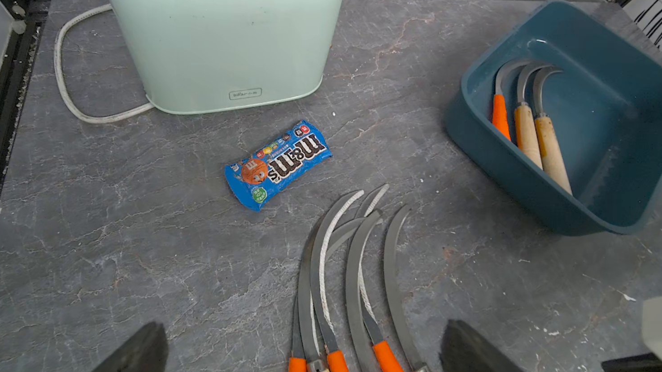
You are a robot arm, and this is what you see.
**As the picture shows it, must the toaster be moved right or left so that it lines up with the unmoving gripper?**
right

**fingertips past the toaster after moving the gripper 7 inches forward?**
No

